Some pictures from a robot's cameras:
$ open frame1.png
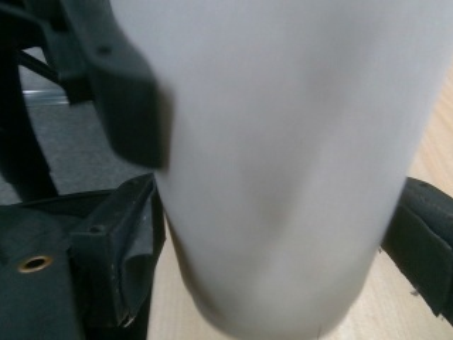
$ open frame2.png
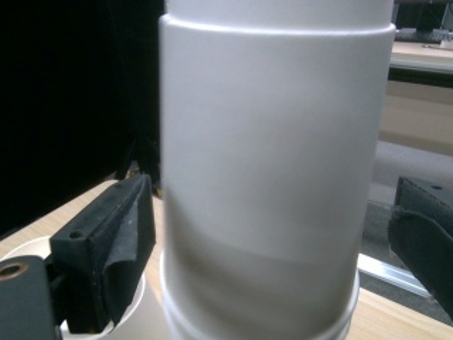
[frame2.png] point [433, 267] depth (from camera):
7.5 cm
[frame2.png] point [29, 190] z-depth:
111.9 cm
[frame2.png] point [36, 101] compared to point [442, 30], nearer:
point [36, 101]
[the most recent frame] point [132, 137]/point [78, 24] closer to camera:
point [78, 24]
